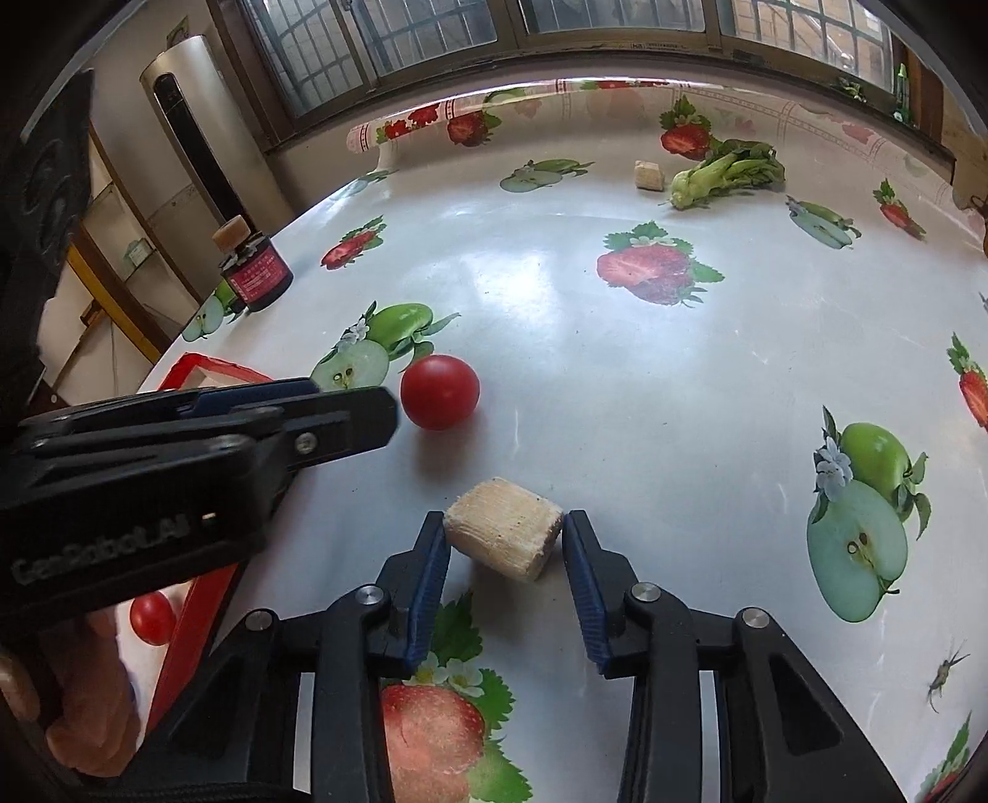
- the small beige cube at (499, 522) span across (cm): 3.3
- the leafy green vegetable at (735, 165) to the small beige cube at (499, 522) dist (cm): 33.4
- the leafy green vegetable at (735, 165) distance to camera (cm): 21.9
- sensor-to-small beige cube at (499, 522) distance (cm): 11.0
